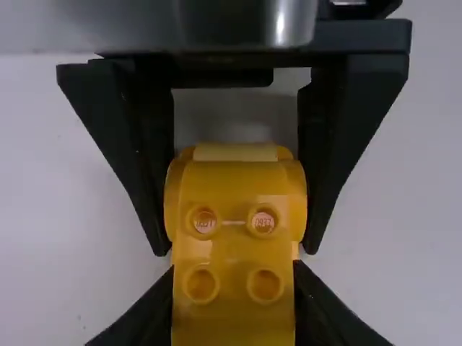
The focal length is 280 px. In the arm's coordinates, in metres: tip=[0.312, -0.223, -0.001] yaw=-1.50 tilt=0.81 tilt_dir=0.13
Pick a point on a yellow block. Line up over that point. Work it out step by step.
Yellow block: at (234, 208)
Where the gripper would land: (238, 277)
Offset right in the image ≈ 0.000 m
Offset up in the image ≈ 0.019 m
Image right, in the arm's axes = (cos(yaw), sin(yaw)) = (cos(-1.50), sin(-1.50)) = (0.071, -0.997)
Image up, in the arm's axes = (-sin(yaw), cos(yaw)) = (0.997, 0.071)
Move = offset right × image right + offset up × image up = 0.000 × (0.071, -0.997) + 0.019 × (0.997, 0.071) = (0.019, 0.001) m
Goal = tip + move = (0.312, -0.223) + (0.019, 0.001) = (0.331, -0.222) m
Distance to move = √(0.019² + 0.001²) = 0.019 m
Lined up before moving (within 0.02 m)? 0.019 < 0.02, so yes
